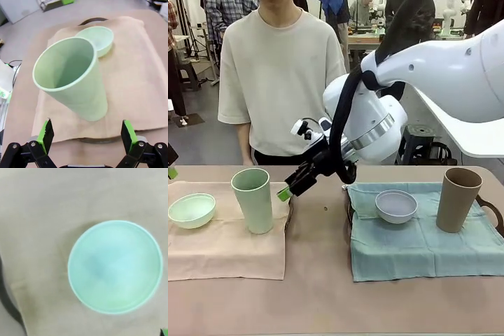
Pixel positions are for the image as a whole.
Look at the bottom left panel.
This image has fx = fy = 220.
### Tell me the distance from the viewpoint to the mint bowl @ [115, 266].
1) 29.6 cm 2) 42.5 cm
1

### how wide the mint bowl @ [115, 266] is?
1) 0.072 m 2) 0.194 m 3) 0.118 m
3

